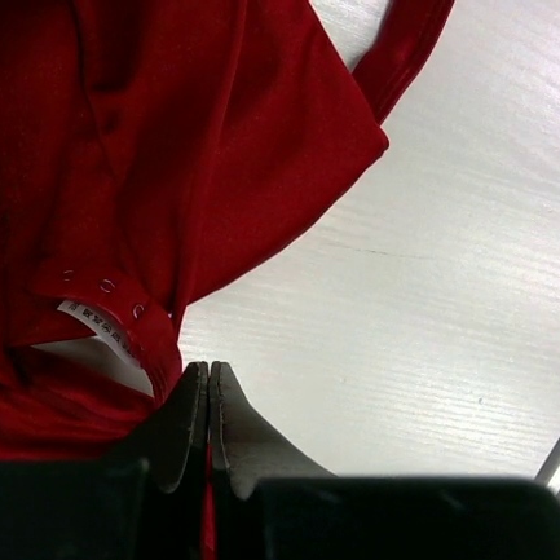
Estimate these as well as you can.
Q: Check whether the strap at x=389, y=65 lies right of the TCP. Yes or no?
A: yes
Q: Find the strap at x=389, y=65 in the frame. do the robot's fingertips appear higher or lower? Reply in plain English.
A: The robot's fingertips are lower in the frame.
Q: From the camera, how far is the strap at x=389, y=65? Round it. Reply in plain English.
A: Around 6 inches.
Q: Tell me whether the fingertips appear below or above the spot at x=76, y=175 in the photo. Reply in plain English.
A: The fingertips appear below the spot at x=76, y=175 in the photo.
